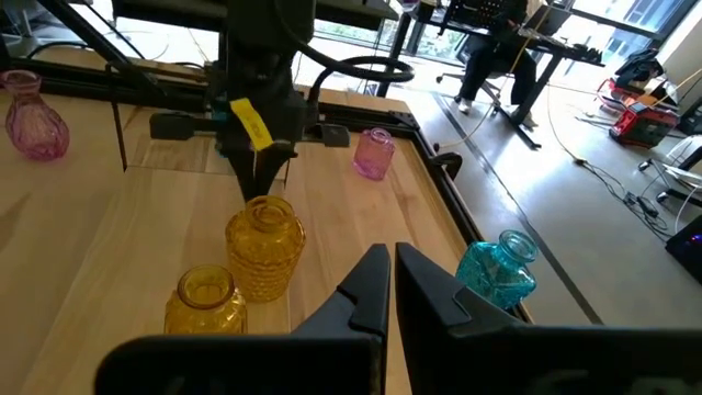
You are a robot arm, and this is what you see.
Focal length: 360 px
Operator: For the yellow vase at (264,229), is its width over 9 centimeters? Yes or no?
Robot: no
